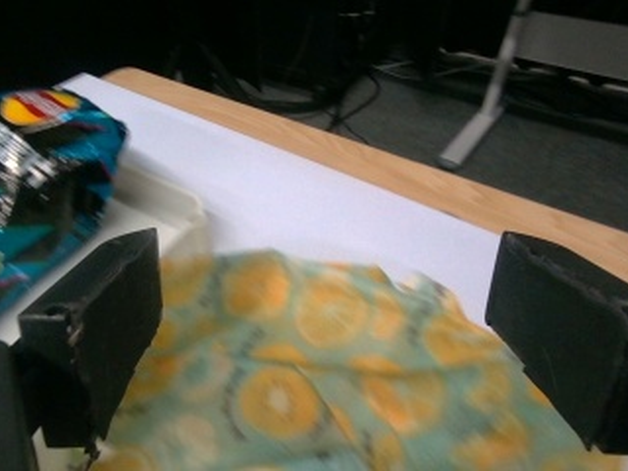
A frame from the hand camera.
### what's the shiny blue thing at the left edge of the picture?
a chip bag

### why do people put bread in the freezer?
freezing it keeps it from going stale or moldy for longer.

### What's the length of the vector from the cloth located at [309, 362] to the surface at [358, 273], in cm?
6.6 centimetres

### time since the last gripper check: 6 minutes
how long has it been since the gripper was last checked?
it's been 6 minutes since the last check.

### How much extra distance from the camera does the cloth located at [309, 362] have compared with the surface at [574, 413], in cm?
17.9 centimetres

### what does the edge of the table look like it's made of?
it looks like it's made of light wood.

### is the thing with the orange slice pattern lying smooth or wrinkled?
wrinkled

